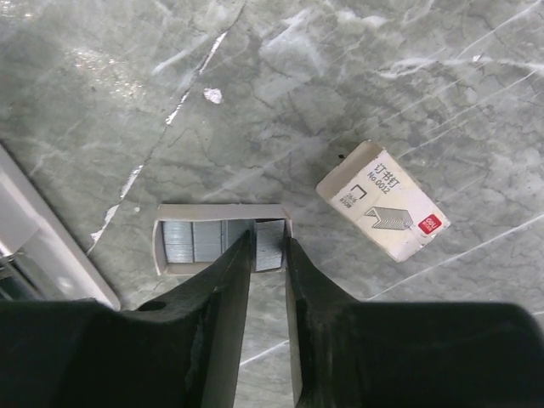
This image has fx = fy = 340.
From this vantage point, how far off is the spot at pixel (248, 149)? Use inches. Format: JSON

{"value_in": 5.5}

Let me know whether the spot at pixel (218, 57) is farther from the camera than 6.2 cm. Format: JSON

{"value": true}

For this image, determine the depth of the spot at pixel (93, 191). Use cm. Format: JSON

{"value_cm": 14.2}

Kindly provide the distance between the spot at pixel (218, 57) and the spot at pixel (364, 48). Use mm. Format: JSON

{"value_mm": 55}

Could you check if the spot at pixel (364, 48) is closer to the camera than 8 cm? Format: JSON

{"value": false}

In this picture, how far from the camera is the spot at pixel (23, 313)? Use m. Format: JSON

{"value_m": 0.034}

